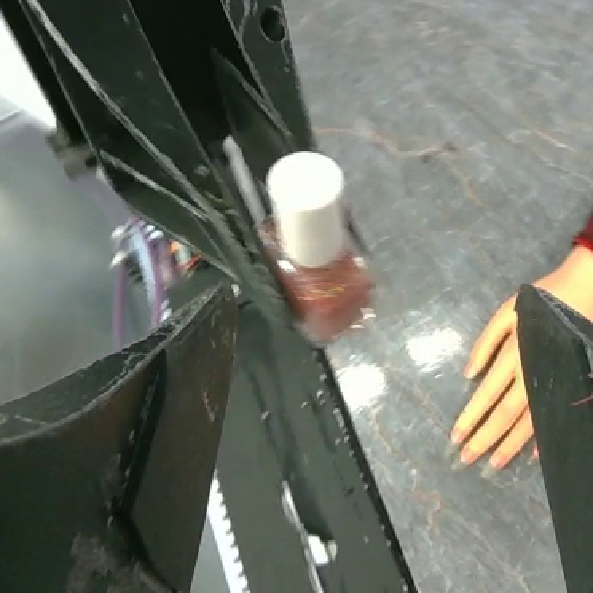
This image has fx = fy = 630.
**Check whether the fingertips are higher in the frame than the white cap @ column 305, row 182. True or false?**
false

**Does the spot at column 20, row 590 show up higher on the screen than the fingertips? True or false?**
false

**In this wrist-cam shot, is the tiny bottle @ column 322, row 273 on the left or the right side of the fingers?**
left

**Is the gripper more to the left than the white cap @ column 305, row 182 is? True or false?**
false

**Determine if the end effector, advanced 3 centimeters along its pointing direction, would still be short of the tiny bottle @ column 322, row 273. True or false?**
false

